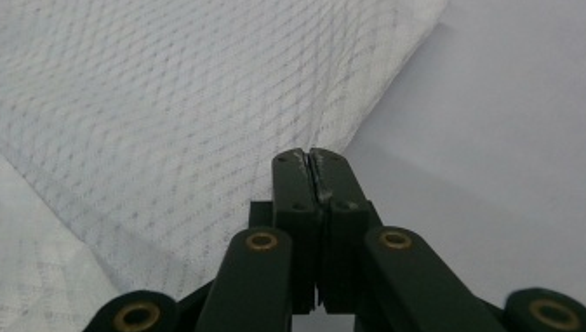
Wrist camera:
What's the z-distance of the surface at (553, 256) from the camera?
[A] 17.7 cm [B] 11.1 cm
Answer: [B] 11.1 cm
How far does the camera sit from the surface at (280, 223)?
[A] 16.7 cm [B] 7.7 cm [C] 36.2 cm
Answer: [B] 7.7 cm
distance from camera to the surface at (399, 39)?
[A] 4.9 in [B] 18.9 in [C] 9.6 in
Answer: [A] 4.9 in
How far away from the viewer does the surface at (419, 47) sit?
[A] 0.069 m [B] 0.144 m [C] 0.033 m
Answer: [B] 0.144 m
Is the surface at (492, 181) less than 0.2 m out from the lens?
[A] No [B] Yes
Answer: [B] Yes
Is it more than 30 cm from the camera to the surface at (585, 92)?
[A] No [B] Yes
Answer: [A] No
